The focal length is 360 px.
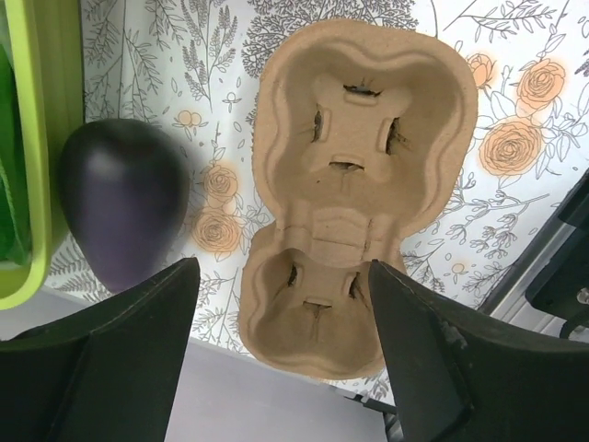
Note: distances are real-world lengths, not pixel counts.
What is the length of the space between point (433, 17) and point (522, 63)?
6.2 cm

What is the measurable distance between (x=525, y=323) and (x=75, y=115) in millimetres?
382

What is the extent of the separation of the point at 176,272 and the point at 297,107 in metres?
0.109

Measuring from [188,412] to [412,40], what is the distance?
337 millimetres

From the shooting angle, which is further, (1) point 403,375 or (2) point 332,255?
(2) point 332,255

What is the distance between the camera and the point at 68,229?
0.804 feet

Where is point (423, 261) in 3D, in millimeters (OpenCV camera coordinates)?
(107, 29, 282)

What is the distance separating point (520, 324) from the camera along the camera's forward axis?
0.302m

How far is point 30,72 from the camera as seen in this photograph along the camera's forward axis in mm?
170

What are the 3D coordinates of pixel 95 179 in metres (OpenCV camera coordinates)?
(-0.107, -0.025, 0.199)

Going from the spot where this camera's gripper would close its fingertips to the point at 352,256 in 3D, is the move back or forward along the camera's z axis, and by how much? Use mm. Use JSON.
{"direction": "forward", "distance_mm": 55}

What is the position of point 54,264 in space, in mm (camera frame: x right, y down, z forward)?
(-207, 36, 319)

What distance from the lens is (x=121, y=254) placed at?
0.752 ft

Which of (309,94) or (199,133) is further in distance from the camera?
(199,133)

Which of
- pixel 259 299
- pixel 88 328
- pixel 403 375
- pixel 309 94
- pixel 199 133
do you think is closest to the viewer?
pixel 88 328

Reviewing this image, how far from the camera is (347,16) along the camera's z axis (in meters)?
0.215

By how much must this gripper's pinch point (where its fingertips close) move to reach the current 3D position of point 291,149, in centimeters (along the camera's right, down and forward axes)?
(0.4, -5.8, 4.5)

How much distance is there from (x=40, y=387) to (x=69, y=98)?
22.3 cm

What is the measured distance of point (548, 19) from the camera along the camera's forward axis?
0.207 m

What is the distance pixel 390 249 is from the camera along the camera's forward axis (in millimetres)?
203

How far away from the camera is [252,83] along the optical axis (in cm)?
23.7

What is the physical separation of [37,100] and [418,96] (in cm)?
19.6

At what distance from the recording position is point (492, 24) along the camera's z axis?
210mm

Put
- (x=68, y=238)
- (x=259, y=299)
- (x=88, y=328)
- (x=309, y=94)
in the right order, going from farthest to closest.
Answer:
(x=68, y=238) → (x=259, y=299) → (x=309, y=94) → (x=88, y=328)

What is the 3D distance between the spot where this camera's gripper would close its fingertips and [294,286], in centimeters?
11.9

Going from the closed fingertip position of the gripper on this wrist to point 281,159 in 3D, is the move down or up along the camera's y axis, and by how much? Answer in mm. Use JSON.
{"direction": "up", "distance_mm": 52}

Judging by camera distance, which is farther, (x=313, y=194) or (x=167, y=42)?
(x=167, y=42)
